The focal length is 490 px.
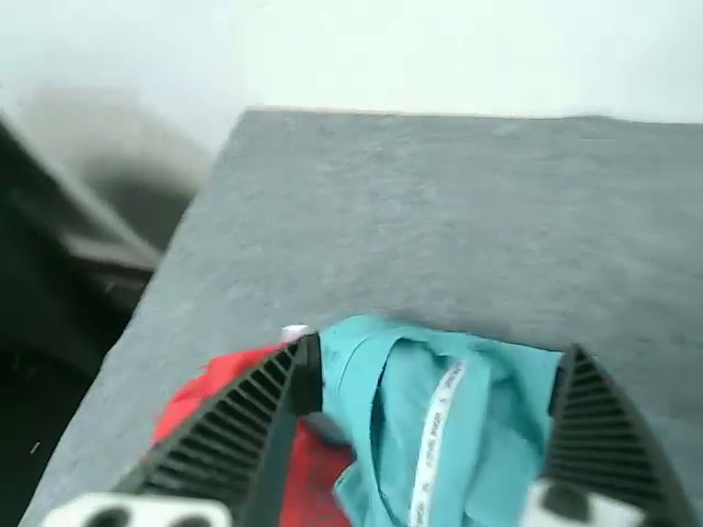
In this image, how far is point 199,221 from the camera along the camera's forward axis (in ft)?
1.72

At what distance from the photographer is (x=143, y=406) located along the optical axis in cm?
43.6

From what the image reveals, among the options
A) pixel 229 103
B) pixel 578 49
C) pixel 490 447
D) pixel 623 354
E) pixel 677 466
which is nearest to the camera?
pixel 490 447

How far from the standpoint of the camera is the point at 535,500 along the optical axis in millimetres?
74

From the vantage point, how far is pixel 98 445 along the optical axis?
0.43m

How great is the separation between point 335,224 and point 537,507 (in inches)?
15.94

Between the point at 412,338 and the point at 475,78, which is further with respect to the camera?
the point at 475,78

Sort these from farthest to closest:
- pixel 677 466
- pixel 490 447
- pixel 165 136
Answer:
pixel 165 136 > pixel 677 466 > pixel 490 447

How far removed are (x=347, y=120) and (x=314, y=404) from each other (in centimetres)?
45.0

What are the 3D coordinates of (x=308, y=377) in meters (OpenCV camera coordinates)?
(-0.010, 0.027, 0.119)

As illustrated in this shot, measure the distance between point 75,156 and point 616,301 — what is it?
863 mm

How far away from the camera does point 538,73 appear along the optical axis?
43.0 centimetres

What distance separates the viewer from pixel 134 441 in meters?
0.42

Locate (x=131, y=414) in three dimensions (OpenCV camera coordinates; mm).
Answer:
(-192, 131, 436)

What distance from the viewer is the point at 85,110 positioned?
28.65 inches

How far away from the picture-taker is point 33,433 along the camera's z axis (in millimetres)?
964

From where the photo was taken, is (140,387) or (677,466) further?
(140,387)

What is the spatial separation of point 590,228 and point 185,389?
356 millimetres

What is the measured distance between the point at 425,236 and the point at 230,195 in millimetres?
221

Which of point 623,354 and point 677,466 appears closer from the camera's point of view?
point 677,466

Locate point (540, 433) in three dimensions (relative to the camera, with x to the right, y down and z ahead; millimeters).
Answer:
(119, 105, 309)

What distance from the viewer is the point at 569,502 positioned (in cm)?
7.4

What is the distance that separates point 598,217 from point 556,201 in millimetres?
35
